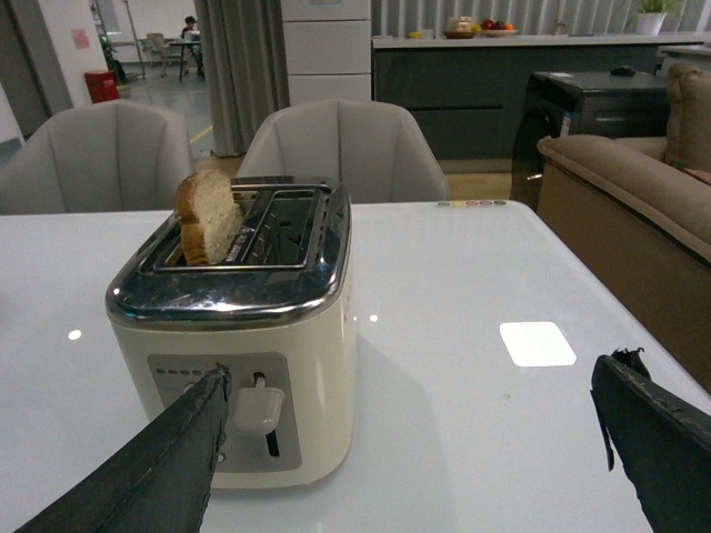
Input: If the end effector travels 9 cm straight along where it's pointed, does it stop short of the toaster at pixel 264,313? Return JSON.
Output: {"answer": true}
Input: If the end effector travels 17 cm straight along where it's pointed, does it stop short of the bread at pixel 208,215? Return JSON.
Output: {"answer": true}
Input: State the lateral offset of the bread at pixel 208,215 with respect to the gripper tips. Measure in centimetres. Return JSON. Positive means left.
Output: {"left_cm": 12.2}
Input: Is the toaster at pixel 264,313 left or right of the gripper, and by how much? Measure in centimetres. Return JSON. Use signs: + is left.
Output: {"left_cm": 6.2}
